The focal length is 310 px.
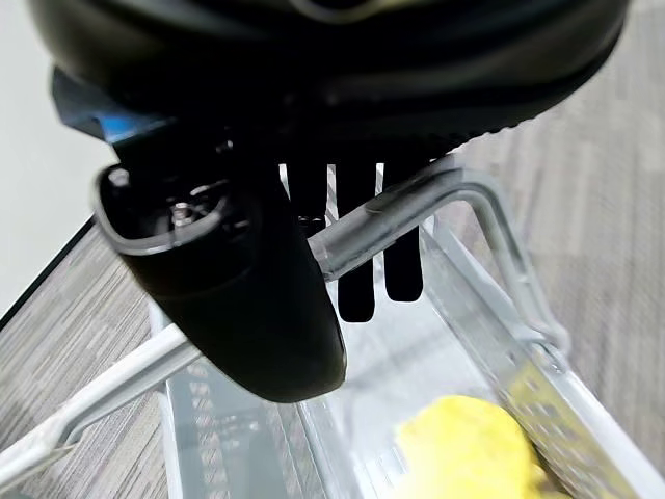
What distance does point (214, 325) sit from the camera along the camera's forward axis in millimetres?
62

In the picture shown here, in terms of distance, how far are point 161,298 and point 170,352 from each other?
0.07 meters

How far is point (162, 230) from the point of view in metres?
0.06

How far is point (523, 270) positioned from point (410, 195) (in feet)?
0.27

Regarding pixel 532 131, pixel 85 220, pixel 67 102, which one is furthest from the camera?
pixel 85 220

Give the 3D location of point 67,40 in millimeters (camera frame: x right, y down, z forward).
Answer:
(-36, -30, 42)

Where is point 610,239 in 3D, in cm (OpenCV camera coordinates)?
(56.1, -4.0, 62.5)

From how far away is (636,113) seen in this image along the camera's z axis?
75.2 centimetres

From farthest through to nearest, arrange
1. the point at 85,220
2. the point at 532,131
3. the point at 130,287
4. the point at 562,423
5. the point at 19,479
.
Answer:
1. the point at 85,220
2. the point at 130,287
3. the point at 532,131
4. the point at 562,423
5. the point at 19,479

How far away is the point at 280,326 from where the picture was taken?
0.220ft

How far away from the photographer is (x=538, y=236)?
69.8 centimetres

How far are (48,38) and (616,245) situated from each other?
2.719 feet

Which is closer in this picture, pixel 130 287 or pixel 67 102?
pixel 67 102

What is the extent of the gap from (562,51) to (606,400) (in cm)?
64.9

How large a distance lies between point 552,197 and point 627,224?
0.15 metres

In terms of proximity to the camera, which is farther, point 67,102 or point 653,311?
point 653,311

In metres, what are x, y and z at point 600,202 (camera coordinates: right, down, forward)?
(0.584, -0.124, 0.676)

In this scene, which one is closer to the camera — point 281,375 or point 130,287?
point 281,375

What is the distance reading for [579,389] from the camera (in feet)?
0.53

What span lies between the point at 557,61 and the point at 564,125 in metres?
1.03

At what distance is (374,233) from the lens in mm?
104

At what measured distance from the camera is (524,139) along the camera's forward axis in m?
0.87

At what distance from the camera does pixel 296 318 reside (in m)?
0.07
